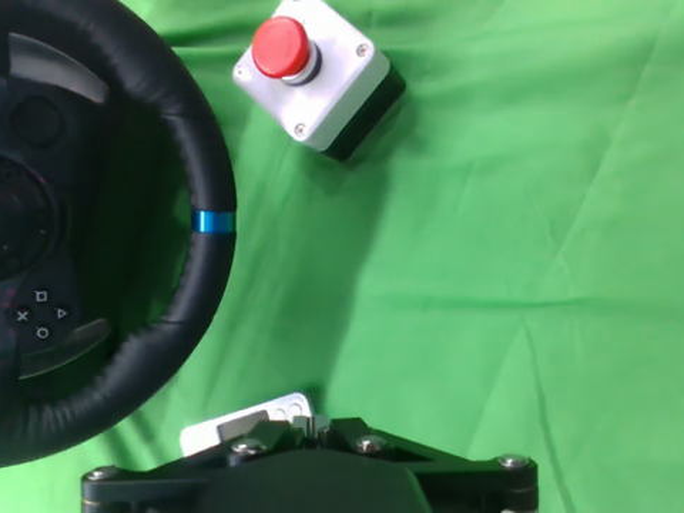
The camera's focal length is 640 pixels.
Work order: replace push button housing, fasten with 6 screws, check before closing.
Operator: What's the depth of the spot at (485, 39) in this frame (centimeters)?
Robot: About 41 cm
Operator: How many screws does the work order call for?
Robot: 6 screws
Operator: How far does the grey button box at (319, 74) lie from the point of view of this shot (centimeters)?
Robot: About 38 cm
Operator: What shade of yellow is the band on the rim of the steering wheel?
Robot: It isn't yellow; the band is blue.
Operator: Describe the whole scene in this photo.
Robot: A black steering wheel, cut off by the left edge, lies on a wrinkled green cloth near a pale box with a red push button. A small white device with a grey panel is partly hidden behind the black gripper at the bottom. The right side of the cloth is empty.
Operator: Note to self: check how much farther the spot at (314, 308) is from the camera than the spot at (577, 270). In centimeters, please.
Robot: About 6 cm
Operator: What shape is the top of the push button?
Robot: The top of the push button is round.
